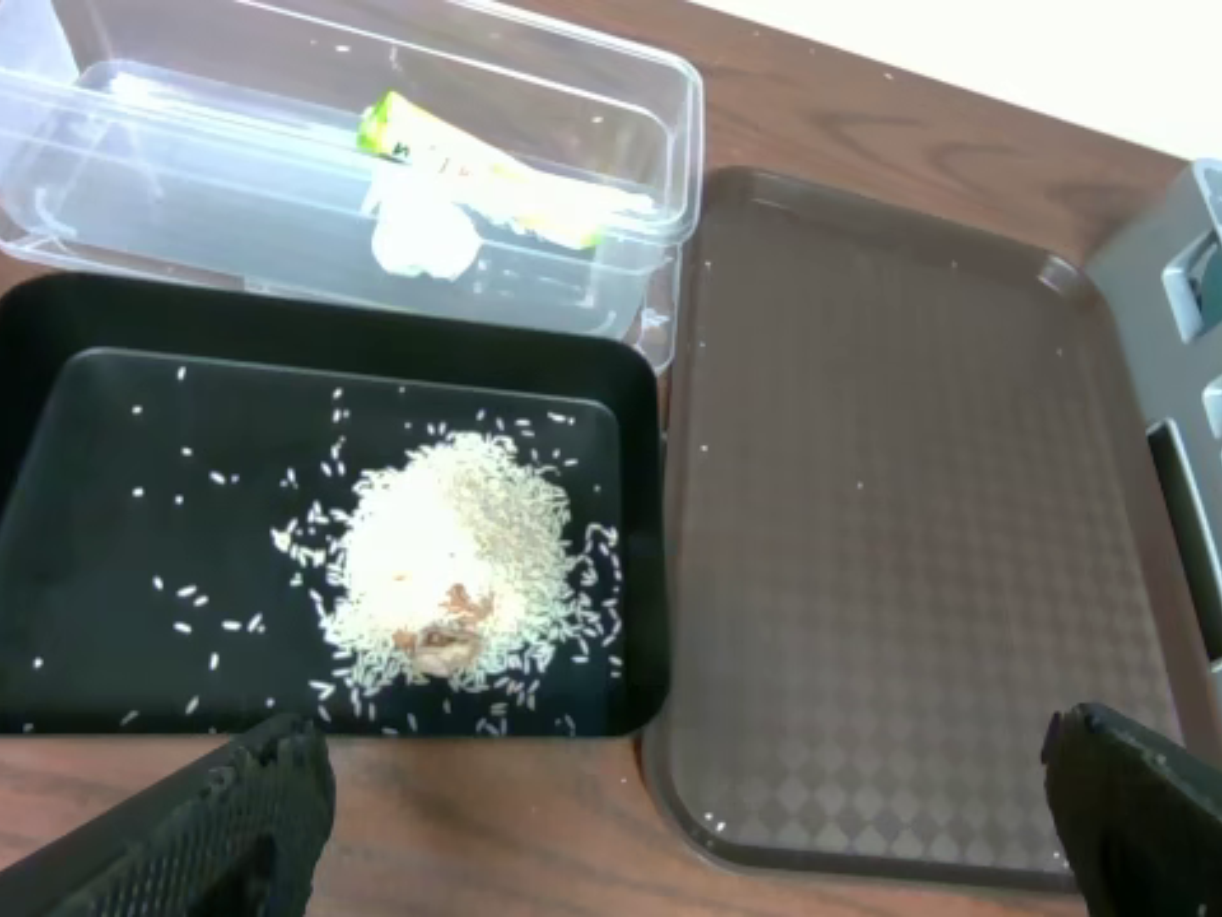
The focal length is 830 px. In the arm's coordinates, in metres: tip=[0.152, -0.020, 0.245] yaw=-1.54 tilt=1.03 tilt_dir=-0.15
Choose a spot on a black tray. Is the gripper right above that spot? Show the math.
Black tray: pixel (24, 640)
Going straight down, the gripper lands at: (480, 894)
Gap right in the picture ≈ -0.176 m
Gap up in the picture ≈ 0.077 m
Picture right, in the arm's axes = (cos(yaw), sin(yaw)) = (cos(-1.54), sin(-1.54)) = (0.031, -1.000)
Picture up, in the arm's axes = (-sin(yaw), cos(yaw)) = (1.000, 0.031)
Move = gap right × picture right + gap up × picture up = -0.176 × (0.031, -1.000) + 0.077 × (1.000, 0.031) = (0.072, 0.178) m
New position = tip + move = (0.152, -0.020) + (0.072, 0.178) = (0.224, 0.158) m
Length of the move = √(0.072² + 0.178²) = 0.192 m
Lined up (within 0.02 m)? 0.192 ≥ 0.02, so no
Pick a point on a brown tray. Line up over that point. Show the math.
Brown tray: pixel (922, 543)
Going straight down, the gripper lands at: (480, 894)
Gap right in the picture ≈ 0.204 m
Gap up in the picture ≈ 0.169 m
Picture right, in the arm's axes = (cos(yaw), sin(yaw)) = (cos(-1.54), sin(-1.54)) = (0.031, -1.000)
Picture up, in the arm's axes = (-sin(yaw), cos(yaw)) = (1.000, 0.031)
Move = gap right × picture right + gap up × picture up = 0.204 × (0.031, -1.000) + 0.169 × (1.000, 0.031) = (0.175, -0.199) m
New position = tip + move = (0.152, -0.020) + (0.175, -0.199) = (0.327, -0.219) m
Length of the move = √(0.175² + (-0.199)²) = 0.265 m
Lined up before moving (within 0.02 m)? 0.265 ≥ 0.02, so no
